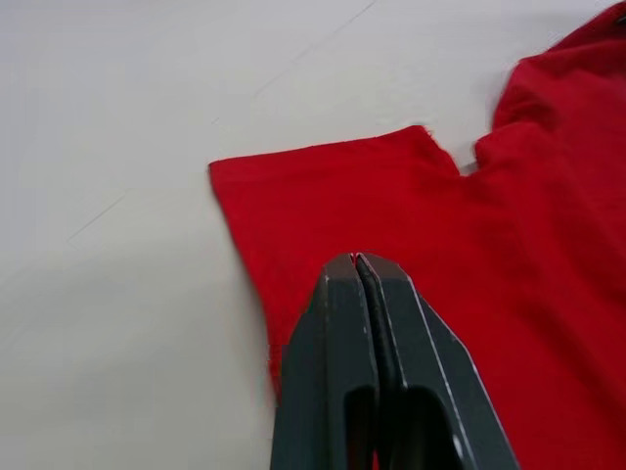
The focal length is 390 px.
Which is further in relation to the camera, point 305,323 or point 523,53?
point 523,53

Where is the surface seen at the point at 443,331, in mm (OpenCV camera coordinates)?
(22, 16, 65)

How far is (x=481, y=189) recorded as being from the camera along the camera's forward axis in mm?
175

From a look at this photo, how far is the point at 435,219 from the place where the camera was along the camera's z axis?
16.6 cm

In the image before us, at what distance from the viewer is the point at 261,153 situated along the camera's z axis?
176 mm

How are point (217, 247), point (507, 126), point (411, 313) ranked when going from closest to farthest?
point (411, 313) → point (217, 247) → point (507, 126)

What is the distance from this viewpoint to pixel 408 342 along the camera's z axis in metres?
0.06

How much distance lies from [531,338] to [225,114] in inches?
6.57

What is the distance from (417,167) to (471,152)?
0.099 feet

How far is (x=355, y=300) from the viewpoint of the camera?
6.9cm

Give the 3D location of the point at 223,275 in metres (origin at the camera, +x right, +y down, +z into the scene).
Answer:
(-0.032, 0.015, 0.138)

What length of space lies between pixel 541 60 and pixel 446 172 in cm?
12.7

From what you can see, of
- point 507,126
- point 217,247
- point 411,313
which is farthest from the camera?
point 507,126

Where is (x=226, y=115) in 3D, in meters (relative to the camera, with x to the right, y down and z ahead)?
(-0.044, -0.061, 0.197)

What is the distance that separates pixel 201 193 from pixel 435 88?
0.492 feet

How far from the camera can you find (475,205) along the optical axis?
6.71 inches

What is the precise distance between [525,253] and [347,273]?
11.3 cm

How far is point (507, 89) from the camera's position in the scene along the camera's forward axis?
8.81 inches

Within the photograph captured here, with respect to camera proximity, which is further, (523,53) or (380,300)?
(523,53)

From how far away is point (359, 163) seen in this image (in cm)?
18.2

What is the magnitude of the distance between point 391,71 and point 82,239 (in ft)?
0.64

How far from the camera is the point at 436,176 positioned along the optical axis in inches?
6.82

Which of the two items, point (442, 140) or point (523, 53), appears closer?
point (442, 140)
